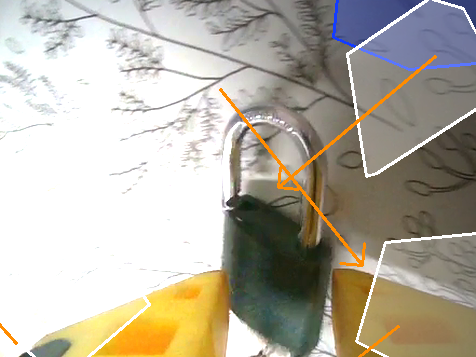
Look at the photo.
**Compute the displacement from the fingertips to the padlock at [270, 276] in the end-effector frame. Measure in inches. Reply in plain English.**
Estimate: 0.1 inches left, 0.1 inches up and 0.1 inches forward.

